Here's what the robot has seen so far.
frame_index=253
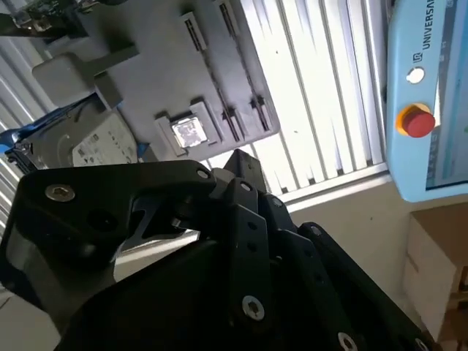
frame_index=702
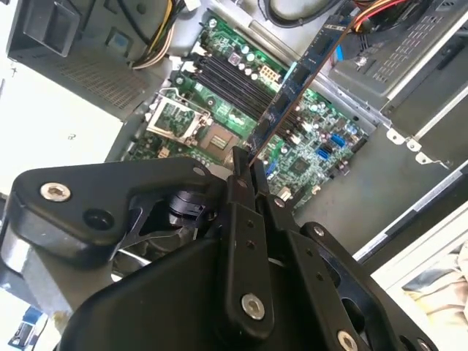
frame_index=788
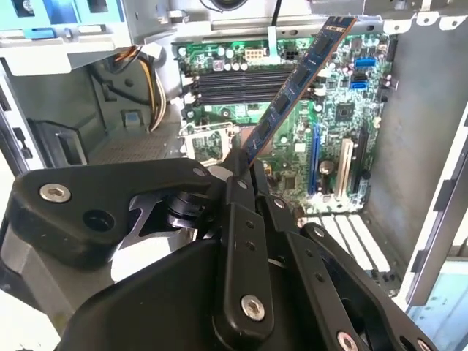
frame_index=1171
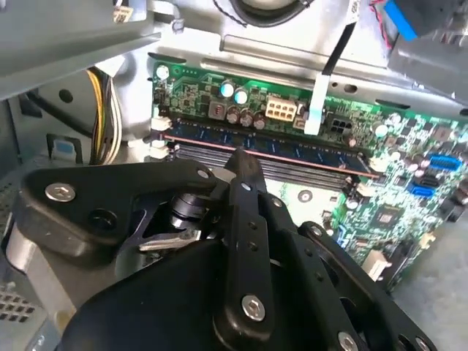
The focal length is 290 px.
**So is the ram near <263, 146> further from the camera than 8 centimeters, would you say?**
Yes.

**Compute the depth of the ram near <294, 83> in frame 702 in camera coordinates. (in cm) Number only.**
14.4

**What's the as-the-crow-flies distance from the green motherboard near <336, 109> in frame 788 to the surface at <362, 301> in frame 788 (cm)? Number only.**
30.1

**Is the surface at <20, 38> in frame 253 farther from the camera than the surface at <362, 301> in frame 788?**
Yes.

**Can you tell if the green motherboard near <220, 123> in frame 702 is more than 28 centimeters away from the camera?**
Yes.

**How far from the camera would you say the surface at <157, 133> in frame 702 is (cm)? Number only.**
34.6

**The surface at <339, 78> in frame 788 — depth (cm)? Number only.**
33.5

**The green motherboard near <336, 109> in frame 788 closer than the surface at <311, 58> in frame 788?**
No.

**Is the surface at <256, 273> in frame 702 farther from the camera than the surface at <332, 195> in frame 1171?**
No.

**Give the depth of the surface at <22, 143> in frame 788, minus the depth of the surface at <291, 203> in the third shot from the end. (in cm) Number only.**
-20.5

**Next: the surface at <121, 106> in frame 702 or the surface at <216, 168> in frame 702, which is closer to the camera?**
surface at <216, 168> in frame 702

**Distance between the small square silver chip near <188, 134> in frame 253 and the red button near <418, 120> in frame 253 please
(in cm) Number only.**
25.2

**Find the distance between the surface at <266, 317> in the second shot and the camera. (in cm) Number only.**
6.2

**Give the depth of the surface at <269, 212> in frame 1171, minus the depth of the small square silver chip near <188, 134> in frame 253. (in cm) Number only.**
-23.0

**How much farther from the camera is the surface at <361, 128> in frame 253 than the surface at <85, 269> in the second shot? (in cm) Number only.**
29.5

